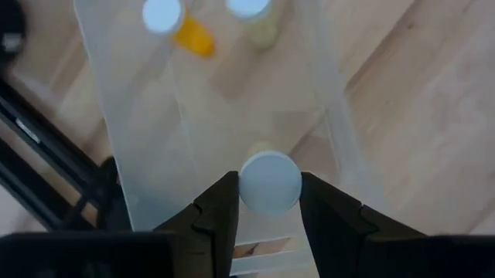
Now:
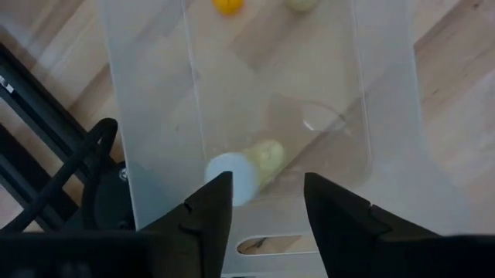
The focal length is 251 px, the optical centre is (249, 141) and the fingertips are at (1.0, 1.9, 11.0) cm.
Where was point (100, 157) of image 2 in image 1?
[109, 187]
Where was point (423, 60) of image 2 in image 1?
[373, 76]
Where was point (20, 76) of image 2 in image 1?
[41, 125]
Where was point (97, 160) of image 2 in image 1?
[107, 188]
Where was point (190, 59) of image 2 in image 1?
[176, 97]
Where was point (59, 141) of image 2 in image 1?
[77, 177]
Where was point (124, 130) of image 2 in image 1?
[120, 161]
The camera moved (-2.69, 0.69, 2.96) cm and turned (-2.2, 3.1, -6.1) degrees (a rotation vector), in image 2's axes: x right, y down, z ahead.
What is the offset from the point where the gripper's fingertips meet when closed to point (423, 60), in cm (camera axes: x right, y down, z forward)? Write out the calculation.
In image 1: (373, 76)
Lens distortion: small
Without the rotation = (373, 76) rotated by (2.2, -3.1, 6.1) degrees = (364, 80)
Parallax in x = 364 - 423 = -59 px
Pixels from centre = 364 - 249 = 115 px
Depth = (focal length * move right - pixels from centre * move ahead) / parallax = (251 * (-2.69) - 115 * 2.96) / (-59) = (-675.19 - 340.4) / (-59) = -1015.59 / (-59) = 17.2 cm
Right of the camera ≈ 12.1 cm
Down from the camera ≈ -5.7 cm
Offset = (right, down, depth) - fingertips = (12.1, -5.7, 17.2) - (1.0, 1.9, 11.0) = (11.1, -7.6, 6.2) cm
Between the fingers? no
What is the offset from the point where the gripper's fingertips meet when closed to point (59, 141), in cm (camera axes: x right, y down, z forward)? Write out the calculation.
In image 1: (77, 177)
Lens distortion: small
Without the rotation = (77, 177) rotated by (2.2, -3.1, 6.1) degrees = (54, 149)
Parallax in y = 149 - 141 = 8 px, too small to triangulate
Estimated depth ≈ 19.5 cm
Right of the camera = (x - centre x) * depth / focal length = (59 - 249) * 19.5 / 251 = -14.8 cm
Down from the camera = (y - centre y) * depth / focal length = (141 - 141) * 19.5 / 251 = 0.0 cm
Offset = (right, down, depth) - fingertips = (-14.8, 0.0, 19.5) - (1.0, 1.9, 11.0) = (-15.8, -1.9, 8.5) cm
Between the fingers? no
